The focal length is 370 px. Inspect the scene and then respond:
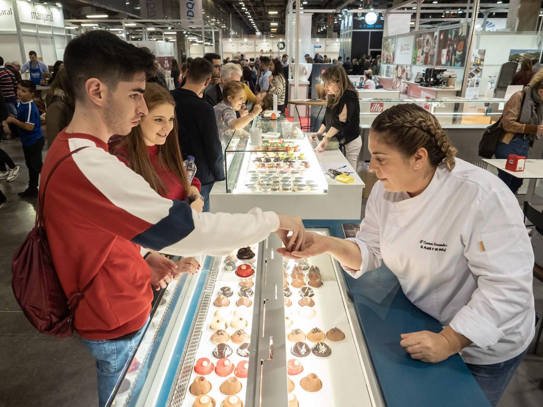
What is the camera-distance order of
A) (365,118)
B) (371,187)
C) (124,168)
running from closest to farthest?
(124,168)
(371,187)
(365,118)

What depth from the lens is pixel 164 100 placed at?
2.10 metres

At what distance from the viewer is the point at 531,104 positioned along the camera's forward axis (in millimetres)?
4234

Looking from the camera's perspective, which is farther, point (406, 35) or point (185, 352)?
point (406, 35)

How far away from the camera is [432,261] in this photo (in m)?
1.45

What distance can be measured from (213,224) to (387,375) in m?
0.72

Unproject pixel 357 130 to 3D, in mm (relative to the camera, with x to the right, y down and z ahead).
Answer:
(1127, -969, 4910)

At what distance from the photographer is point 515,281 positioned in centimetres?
124

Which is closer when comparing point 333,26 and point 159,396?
point 159,396

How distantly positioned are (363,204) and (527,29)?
7747 millimetres

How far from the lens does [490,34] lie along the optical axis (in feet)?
30.1

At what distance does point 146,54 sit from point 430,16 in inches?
1244

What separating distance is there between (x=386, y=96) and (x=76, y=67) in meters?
10.2

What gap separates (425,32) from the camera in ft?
30.9

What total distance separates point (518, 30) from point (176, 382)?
1167 cm

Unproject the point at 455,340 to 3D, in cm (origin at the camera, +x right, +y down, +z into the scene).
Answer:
(62, 46, 125)

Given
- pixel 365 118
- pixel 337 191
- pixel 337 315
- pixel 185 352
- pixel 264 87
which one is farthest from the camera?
pixel 264 87

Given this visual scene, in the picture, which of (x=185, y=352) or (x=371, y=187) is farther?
(x=371, y=187)

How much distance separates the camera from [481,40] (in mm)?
9289

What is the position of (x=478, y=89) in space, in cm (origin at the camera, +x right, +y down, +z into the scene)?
(488, -269, 880)

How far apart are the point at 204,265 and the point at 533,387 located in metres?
2.34

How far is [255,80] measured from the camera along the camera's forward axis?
42.2 feet

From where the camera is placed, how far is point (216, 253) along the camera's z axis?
1153mm
